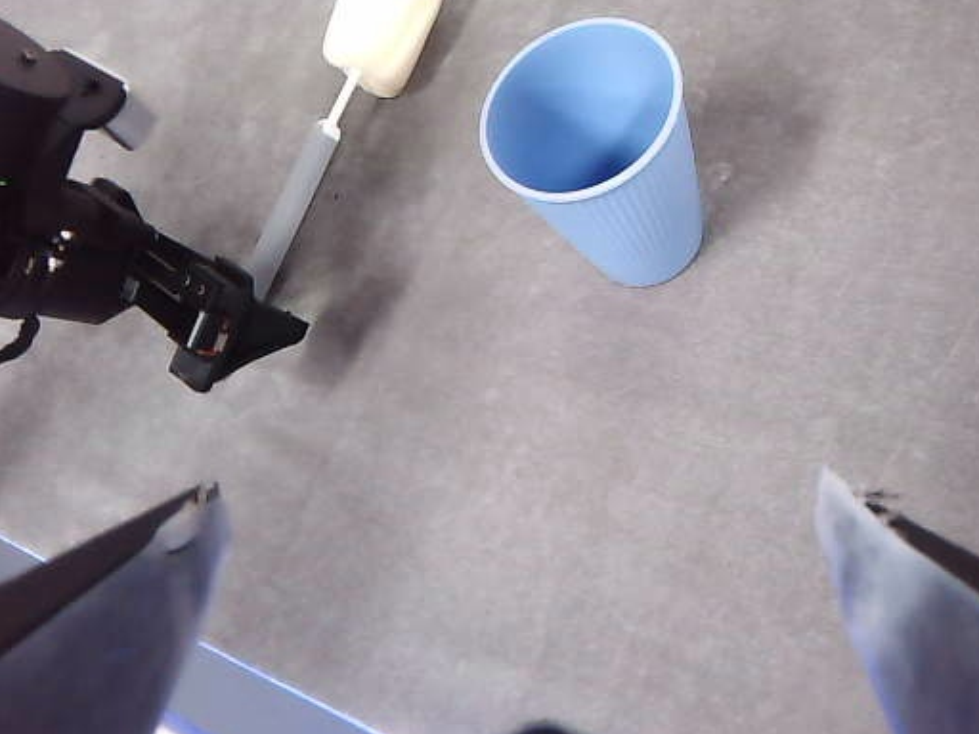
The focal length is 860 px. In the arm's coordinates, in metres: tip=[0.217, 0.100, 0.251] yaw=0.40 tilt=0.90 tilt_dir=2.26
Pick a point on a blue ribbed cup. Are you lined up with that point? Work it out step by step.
Blue ribbed cup: pixel (582, 130)
Going straight down, the gripper lands at: (737, 679)
Offset right in the picture: about -0.038 m
Offset up in the picture: about 0.230 m
Picture right, in the arm's axes = (cos(yaw), sin(yaw)) = (cos(0.40), sin(0.40)) = (0.921, 0.389)
Picture up, in the arm's axes = (-sin(yaw), cos(yaw)) = (-0.389, 0.921)
Move = offset right * picture right + offset up * picture up = -0.038 * (0.921, 0.389) + 0.230 * (-0.389, 0.921) = (-0.124, 0.197) m
New position = tip + move = (0.217, 0.100) + (-0.124, 0.197) = (0.093, 0.297) m
Distance to move = sqrt((-0.124)^2 + 0.197^2) = 0.233 m
Lined up (within 0.02 m)? 0.233 >= 0.02, so no
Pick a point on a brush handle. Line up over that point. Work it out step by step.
Brush handle: pixel (293, 203)
Going straight down, the gripper lands at: (737, 679)
Offset right in the picture: about -0.225 m
Offset up in the picture: about 0.263 m
Picture right, in the arm's axes = (cos(yaw), sin(yaw)) = (cos(0.40), sin(0.40)) = (0.921, 0.389)
Picture up, in the arm's axes = (-sin(yaw), cos(yaw)) = (-0.389, 0.921)
Move = offset right * picture right + offset up * picture up = -0.225 * (0.921, 0.389) + 0.263 * (-0.389, 0.921) = (-0.310, 0.155) m
New position = tip + move = (0.217, 0.100) + (-0.310, 0.155) = (-0.093, 0.255) m
Distance to move = sqrt((-0.310)^2 + 0.155^2) = 0.347 m
Lined up before the move (within 0.02 m)? 0.347 >= 0.02, so no
